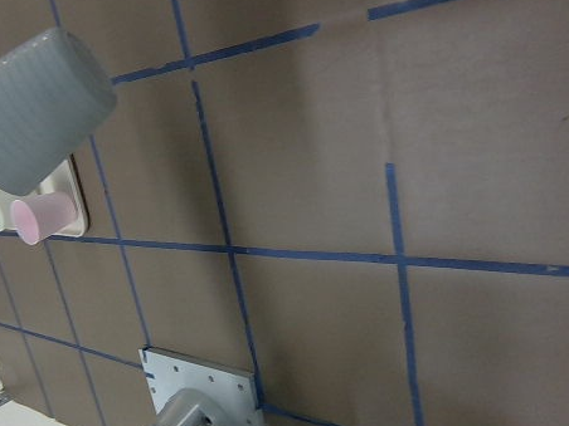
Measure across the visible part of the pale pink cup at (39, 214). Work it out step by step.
True span ≈ 10.2 cm
Endpoints: (15, 227), (72, 198)
Apparent span = sqrt((72 - 15)^2 + (227 - 198)^2) = 64 px
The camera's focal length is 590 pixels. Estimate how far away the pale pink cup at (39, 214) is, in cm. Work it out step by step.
Distance = focal length * true span / apparent span = 590 * 10.2 / 64 = 94.0 cm
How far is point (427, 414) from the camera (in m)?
0.66
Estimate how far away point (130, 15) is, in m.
0.73
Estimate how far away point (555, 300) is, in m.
0.51
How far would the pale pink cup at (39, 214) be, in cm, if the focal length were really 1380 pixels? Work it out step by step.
Distance = focal length * true span / apparent span = 1380 * 10.2 / 64 = 219.9 cm
